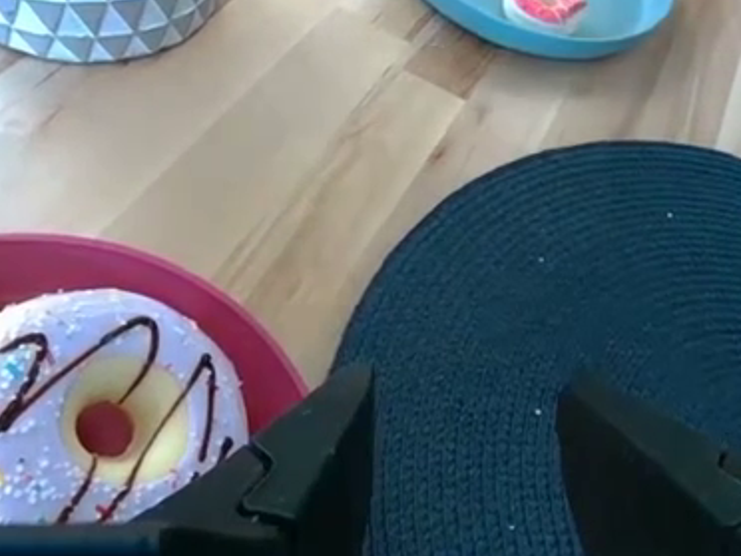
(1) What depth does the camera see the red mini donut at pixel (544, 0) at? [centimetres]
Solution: about 37.3 cm
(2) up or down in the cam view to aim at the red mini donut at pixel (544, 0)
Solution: up
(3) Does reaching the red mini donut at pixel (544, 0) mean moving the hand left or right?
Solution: right
